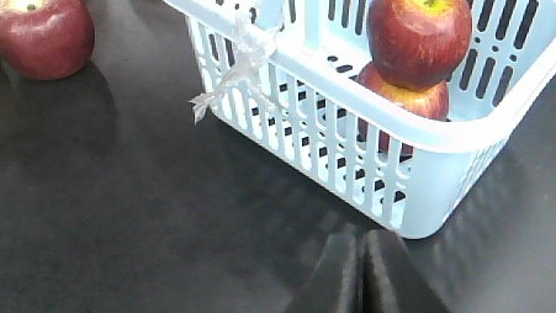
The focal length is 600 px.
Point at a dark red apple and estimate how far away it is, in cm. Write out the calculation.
Location: (418, 25)
Endpoints: (369, 41), (471, 21)
Size in the image = sqrt((471 - 369)^2 + (41 - 21)^2) = 104 px
Real size ≈ 7.0 cm
Depth = focal length * real size / size in the image = 600 * 7.0 / 104 = 40.4 cm
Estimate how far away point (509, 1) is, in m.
0.54
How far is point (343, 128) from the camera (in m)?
0.43
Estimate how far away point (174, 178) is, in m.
0.47
